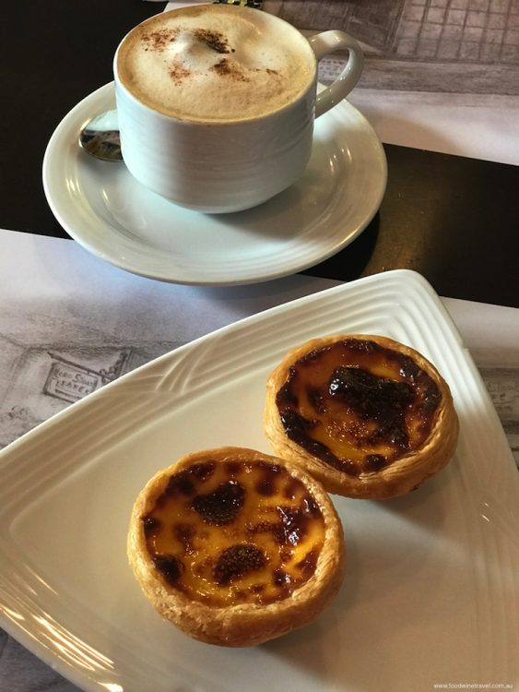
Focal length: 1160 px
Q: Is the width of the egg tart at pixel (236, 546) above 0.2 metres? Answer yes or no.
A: no
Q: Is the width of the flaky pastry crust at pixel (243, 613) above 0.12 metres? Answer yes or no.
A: no
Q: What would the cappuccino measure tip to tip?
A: around 0.082 metres
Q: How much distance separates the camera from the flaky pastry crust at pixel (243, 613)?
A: around 0.384 metres
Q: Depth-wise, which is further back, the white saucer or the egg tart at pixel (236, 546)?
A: the white saucer
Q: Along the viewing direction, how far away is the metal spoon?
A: around 0.530 metres
